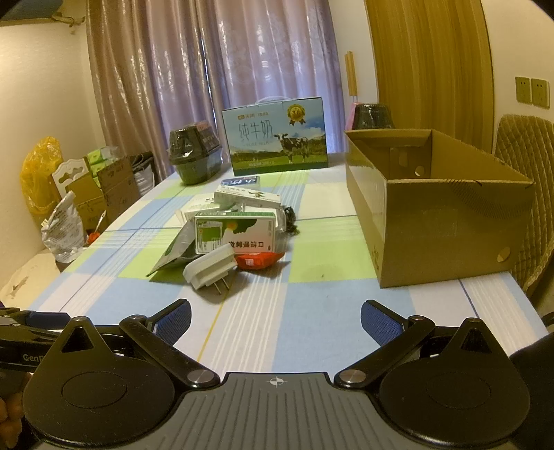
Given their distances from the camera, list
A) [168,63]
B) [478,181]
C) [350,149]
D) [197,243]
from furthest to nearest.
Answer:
1. [168,63]
2. [350,149]
3. [197,243]
4. [478,181]

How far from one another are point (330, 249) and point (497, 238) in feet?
0.778

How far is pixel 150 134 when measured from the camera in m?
1.576

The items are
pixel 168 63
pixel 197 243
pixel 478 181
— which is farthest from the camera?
pixel 168 63

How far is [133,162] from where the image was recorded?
59.10 inches

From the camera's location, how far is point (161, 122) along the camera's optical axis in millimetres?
1553

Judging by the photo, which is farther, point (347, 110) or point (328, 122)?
point (328, 122)

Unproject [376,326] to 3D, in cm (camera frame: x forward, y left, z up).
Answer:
(10.9, -4.6, -4.0)

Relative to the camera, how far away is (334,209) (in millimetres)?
481

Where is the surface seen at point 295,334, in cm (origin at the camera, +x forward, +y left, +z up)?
(24.9, -2.0, -9.5)

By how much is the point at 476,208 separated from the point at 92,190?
4.815 feet

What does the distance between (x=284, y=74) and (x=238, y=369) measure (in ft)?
5.246

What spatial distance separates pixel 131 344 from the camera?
0.241 ft

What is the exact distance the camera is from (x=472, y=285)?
0.251 metres

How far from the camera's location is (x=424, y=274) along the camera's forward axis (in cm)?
26.6

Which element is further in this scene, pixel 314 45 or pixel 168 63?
pixel 168 63

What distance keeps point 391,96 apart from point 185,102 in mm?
1334

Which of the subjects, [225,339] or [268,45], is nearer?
[225,339]

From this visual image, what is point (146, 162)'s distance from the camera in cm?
154.7

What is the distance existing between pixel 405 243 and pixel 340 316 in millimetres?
103

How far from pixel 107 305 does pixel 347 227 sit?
0.399 meters

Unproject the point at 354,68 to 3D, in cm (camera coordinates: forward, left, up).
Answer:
(92.7, -34.9, 75.8)

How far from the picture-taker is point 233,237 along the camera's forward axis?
14.22 inches
